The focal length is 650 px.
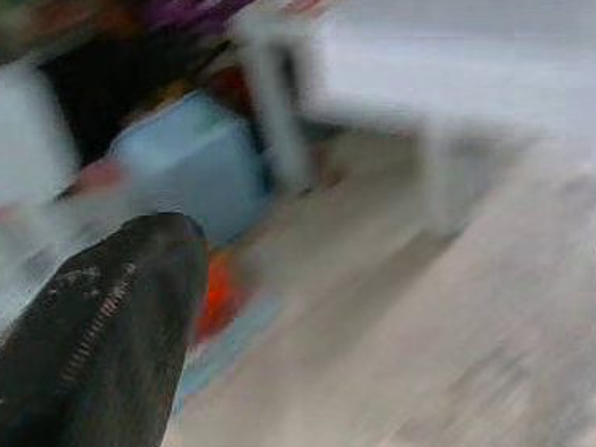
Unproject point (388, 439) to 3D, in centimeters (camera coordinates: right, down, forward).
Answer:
(13.8, 33.1, 99.3)

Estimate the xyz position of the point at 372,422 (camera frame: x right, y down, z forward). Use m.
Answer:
(0.117, 0.314, 1.027)

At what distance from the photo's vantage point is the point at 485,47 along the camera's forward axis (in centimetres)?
28.8

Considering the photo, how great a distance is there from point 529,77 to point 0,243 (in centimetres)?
90.6

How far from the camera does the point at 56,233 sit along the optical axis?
0.994m

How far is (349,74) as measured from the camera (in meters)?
0.347

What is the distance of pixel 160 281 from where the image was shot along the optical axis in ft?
0.275

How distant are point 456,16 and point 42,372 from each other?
304mm

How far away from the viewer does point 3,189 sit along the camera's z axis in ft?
3.064

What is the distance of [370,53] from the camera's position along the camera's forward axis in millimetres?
332

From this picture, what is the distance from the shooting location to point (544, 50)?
271 mm

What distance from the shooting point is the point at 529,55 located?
0.900 feet

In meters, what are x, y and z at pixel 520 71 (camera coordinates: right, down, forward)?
(0.098, -0.067, 0.280)

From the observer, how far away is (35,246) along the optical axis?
103.8cm
